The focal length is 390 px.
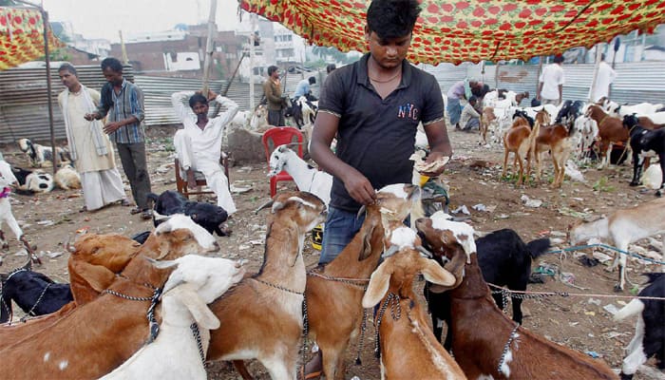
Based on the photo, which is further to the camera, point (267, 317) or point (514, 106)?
point (514, 106)

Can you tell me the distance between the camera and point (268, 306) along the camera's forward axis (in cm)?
262

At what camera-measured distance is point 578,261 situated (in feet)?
17.4

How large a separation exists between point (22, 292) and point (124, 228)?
373 centimetres

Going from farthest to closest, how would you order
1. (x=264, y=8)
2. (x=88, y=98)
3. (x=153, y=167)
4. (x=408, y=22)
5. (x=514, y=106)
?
(x=514, y=106) > (x=153, y=167) > (x=88, y=98) > (x=264, y=8) > (x=408, y=22)

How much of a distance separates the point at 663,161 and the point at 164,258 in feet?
28.6

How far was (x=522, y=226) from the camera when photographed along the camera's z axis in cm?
641

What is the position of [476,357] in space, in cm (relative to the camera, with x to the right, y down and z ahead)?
(93, 109, 254)

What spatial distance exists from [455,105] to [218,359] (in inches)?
625

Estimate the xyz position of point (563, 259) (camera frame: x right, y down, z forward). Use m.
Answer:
(3.13, 0.94, 5.30)

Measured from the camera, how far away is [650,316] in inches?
117

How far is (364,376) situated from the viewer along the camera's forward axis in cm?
340

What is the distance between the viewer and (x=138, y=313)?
2432 millimetres

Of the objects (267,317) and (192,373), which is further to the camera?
(267,317)

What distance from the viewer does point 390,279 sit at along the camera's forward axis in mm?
2250

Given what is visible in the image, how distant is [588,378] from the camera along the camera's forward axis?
2.02m

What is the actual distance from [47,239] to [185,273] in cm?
604

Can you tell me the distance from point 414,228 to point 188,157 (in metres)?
5.22

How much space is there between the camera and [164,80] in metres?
16.8

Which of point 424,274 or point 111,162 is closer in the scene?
point 424,274

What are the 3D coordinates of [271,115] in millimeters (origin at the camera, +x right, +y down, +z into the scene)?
(-1940, -2361, 12406)

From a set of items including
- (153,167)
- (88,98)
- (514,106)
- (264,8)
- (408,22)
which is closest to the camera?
(408,22)

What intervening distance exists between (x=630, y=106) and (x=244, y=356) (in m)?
12.2
